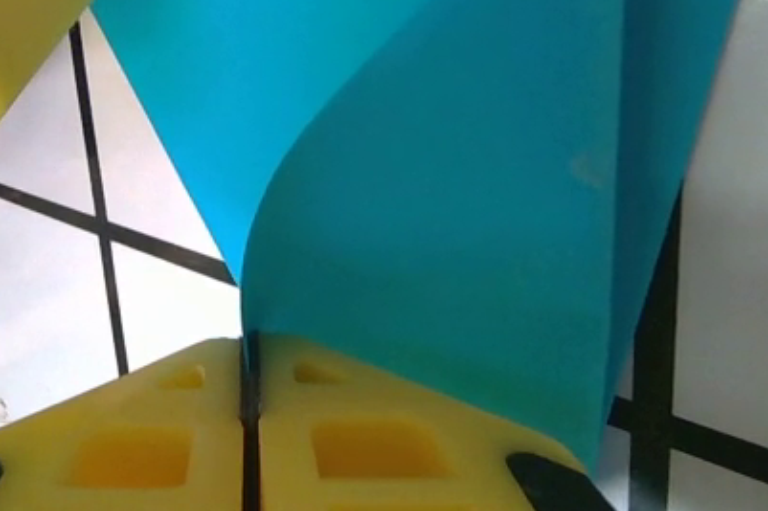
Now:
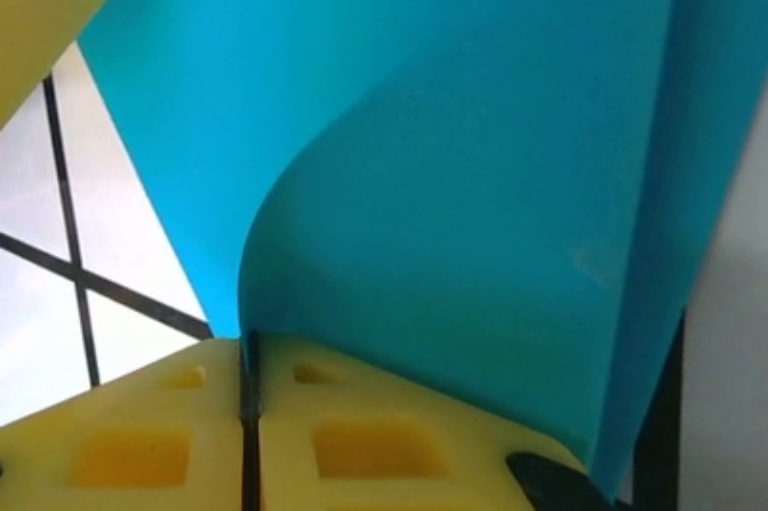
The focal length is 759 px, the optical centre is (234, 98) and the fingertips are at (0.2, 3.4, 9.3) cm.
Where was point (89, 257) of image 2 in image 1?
[113, 210]
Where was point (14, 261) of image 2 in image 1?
[38, 220]
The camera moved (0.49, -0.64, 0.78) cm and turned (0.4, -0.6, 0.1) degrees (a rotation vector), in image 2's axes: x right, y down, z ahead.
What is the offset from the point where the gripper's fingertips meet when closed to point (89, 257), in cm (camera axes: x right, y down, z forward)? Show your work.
In image 1: (113, 210)
Lens distortion: small
With the camera's turn undone = (113, 210) rotated by (-0.4, 0.6, -0.1) degrees = (121, 215)
Disparity in y = 215 - 257 = -42 px
Pixels from centre = 215 - 98 = 117 px
Depth = (focal length * move down - pixels from centre * move ahead) / disparity = (759 * (-0.64) - 117 * 0.78) / (-42) = (-485.76 - 91.26) / (-42) = -577.02 / (-42) = 13.7 cm
Right of the camera = (x - centre x) * depth / focal length = (89 - 234) * 13.7 / 759 = -2.6 cm
Down from the camera = (y - centre y) * depth / focal length = (257 - 98) * 13.7 / 759 = 2.9 cm
Offset = (right, down, depth) - fingertips = (-2.6, 2.9, 13.7) - (0.2, 3.4, 9.3) = (-2.8, -0.5, 4.4) cm
Would closing now pinch that exact spot? no
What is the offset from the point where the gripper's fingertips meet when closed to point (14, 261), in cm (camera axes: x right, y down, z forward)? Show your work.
In image 1: (38, 220)
Lens distortion: small
With the camera's turn undone = (38, 220) rotated by (-0.4, 0.6, -0.1) degrees = (46, 225)
Disparity in y = 225 - 261 = -36 px
Pixels from centre = 225 - 98 = 127 px
Depth = (focal length * move down - pixels from centre * move ahead) / disparity = (759 * (-0.64) - 127 * 0.78) / (-36) = (-485.76 - 99.06) / (-36) = -584.82 / (-36) = 16.2 cm
Right of the camera = (x - centre x) * depth / focal length = (14 - 234) * 16.2 / 759 = -4.7 cm
Down from the camera = (y - centre y) * depth / focal length = (261 - 98) * 16.2 / 759 = 3.5 cm
Offset = (right, down, depth) - fingertips = (-4.7, 3.5, 16.2) - (0.2, 3.4, 9.3) = (-4.9, 0.1, 6.9) cm
Would closing now pinch that exact spot? no
